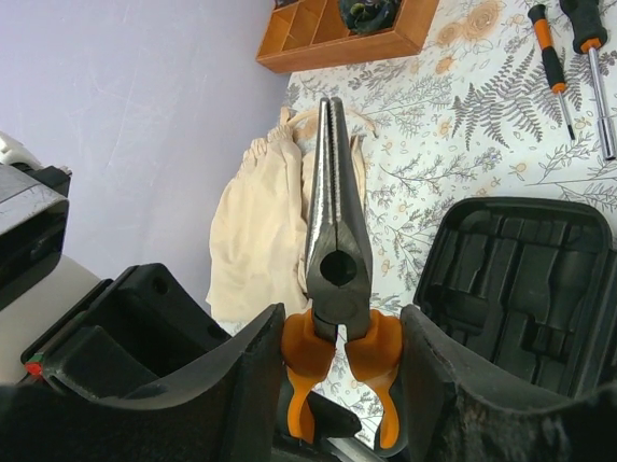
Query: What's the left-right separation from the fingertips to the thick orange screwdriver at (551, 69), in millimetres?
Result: 181 mm right
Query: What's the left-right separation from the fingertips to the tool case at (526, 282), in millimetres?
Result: 145 mm right
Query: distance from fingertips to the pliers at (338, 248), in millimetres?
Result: 46 mm
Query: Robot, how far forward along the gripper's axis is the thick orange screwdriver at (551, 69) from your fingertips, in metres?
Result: 0.283 m
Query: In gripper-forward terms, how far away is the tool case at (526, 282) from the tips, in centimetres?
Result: 12.2 cm
